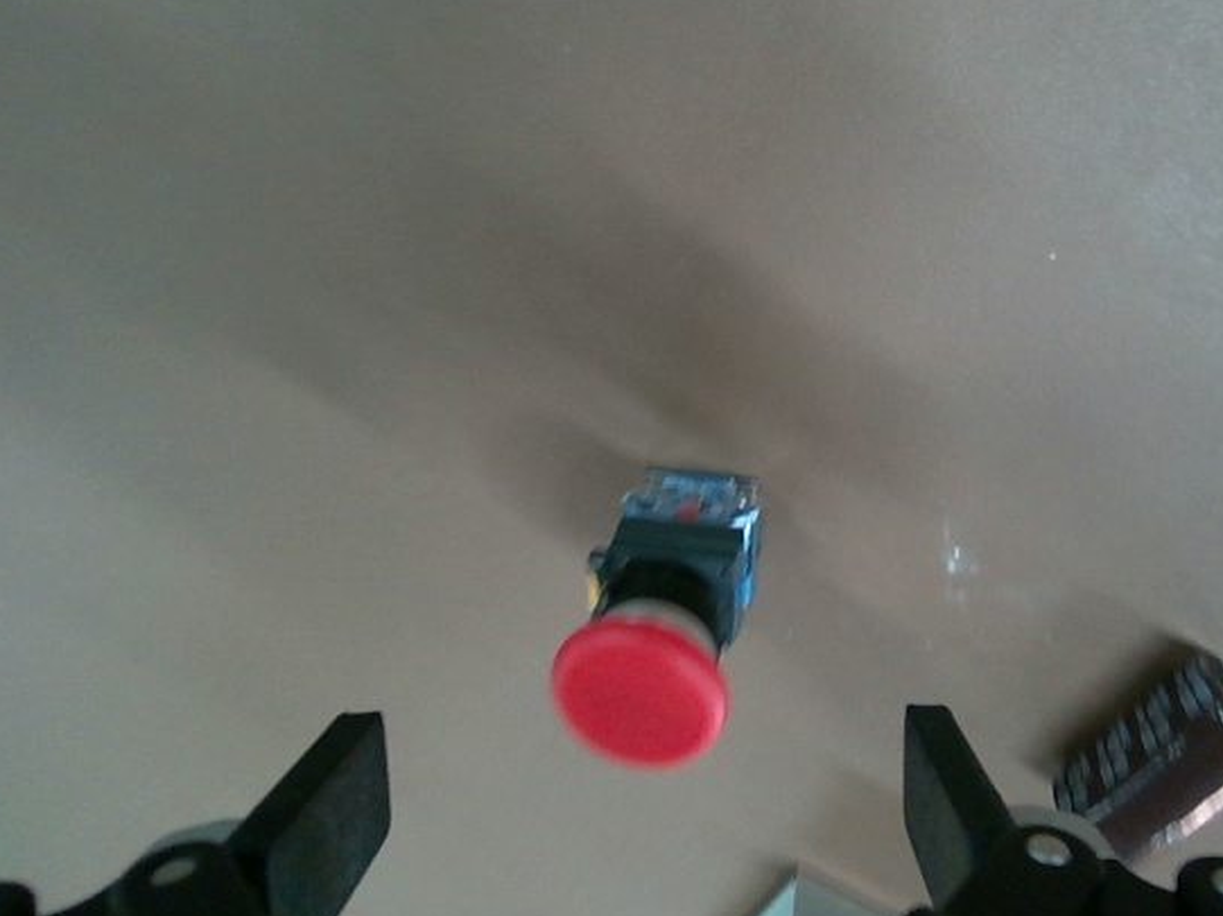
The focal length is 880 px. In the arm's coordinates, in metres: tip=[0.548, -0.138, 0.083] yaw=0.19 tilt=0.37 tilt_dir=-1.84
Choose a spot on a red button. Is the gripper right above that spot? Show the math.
Red button: pixel (636, 693)
Spot straight below the gripper: (674, 648)
Error right in the picture ≈ -0.008 m
Error up in the picture ≈ -0.009 m
Picture right, in the arm's axes = (cos(yaw), sin(yaw)) = (cos(0.19), sin(0.19)) = (0.982, 0.189)
Picture up, in the arm's axes = (-sin(yaw), cos(yaw)) = (-0.189, 0.982)
Move = error right × picture right + error up × picture up = -0.008 × (0.982, 0.189) + (-0.009) × (-0.189, 0.982) = (-0.006, -0.010) m
New position = tip + move = (0.548, -0.138) + (-0.006, -0.010) = (0.542, -0.148) m
Length of the move = √((-0.006)² + (-0.010)²) = 0.012 m
Lined up (within 0.02 m)? 0.012 < 0.02, so yes
